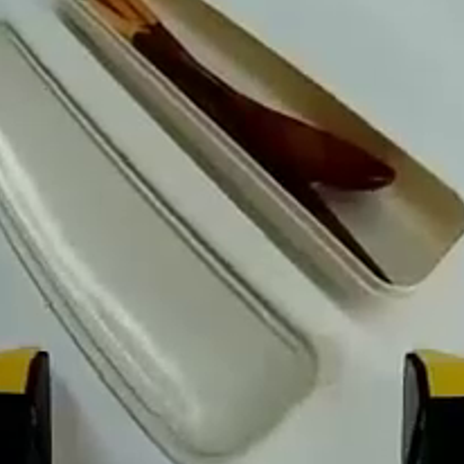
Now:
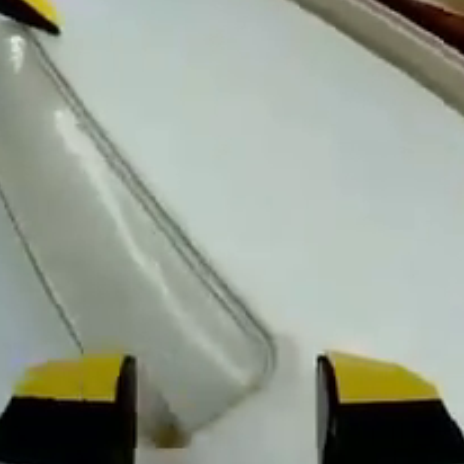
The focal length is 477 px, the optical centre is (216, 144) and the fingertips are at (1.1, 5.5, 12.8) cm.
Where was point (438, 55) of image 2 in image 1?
[252, 177]
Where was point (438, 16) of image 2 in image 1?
[280, 126]
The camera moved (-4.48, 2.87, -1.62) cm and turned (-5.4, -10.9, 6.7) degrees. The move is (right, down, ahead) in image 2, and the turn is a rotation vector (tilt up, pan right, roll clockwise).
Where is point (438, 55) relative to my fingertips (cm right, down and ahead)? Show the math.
Match in image 1: (252, 177)
Lens distortion: too large to triangulate
Depth by eye ~ 17.3 cm
Right of the camera ~ 8.8 cm
Down from the camera ~ -3.6 cm
Offset = (right, down, depth) - fingertips = (8.8, -3.6, 17.3) - (1.1, 5.5, 12.8) = (7.7, -9.1, 4.5) cm
Would the fingertips close on that exact spot? no
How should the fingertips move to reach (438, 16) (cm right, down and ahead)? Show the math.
Match in image 1: (280, 126)
Lens distortion: too large to triangulate
Depth by eye ~ 19.1 cm
Right of the camera ~ 9.8 cm
Down from the camera ~ -5.7 cm
Offset = (right, down, depth) - fingertips = (9.8, -5.7, 19.1) - (1.1, 5.5, 12.8) = (8.7, -11.2, 6.3) cm
Would the fingertips close on that exact spot? no
